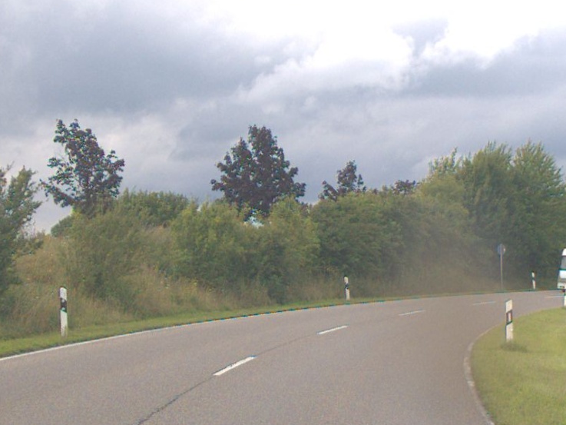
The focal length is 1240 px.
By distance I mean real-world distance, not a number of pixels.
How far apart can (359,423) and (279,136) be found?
57601 mm

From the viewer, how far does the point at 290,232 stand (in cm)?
5112

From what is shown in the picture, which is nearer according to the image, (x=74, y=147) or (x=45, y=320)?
(x=45, y=320)

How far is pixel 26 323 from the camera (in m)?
28.7

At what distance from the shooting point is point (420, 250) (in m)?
67.2

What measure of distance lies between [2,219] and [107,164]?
2129 centimetres

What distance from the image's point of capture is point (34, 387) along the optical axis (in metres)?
15.8

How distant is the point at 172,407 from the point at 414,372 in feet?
20.0

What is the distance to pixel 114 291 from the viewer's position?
36.1 meters

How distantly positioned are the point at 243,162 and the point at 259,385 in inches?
2115

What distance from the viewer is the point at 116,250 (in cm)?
3607

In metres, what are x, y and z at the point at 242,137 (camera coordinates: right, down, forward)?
(-2.27, -3.95, 69.58)

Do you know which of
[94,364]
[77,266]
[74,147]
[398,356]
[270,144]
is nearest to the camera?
[94,364]

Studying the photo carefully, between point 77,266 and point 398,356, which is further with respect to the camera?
point 77,266

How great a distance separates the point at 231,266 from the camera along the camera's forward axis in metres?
48.3

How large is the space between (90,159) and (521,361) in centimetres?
3188

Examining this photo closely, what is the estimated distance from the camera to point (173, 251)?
44603 mm

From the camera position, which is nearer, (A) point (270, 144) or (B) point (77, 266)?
(B) point (77, 266)

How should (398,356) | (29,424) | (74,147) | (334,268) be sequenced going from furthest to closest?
(334,268) > (74,147) > (398,356) > (29,424)

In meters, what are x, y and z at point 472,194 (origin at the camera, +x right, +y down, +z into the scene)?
(12.05, -1.08, 78.62)

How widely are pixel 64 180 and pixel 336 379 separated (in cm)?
3422

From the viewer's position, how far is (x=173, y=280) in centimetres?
4026

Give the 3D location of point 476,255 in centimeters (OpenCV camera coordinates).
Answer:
(1216, 256, 7762)
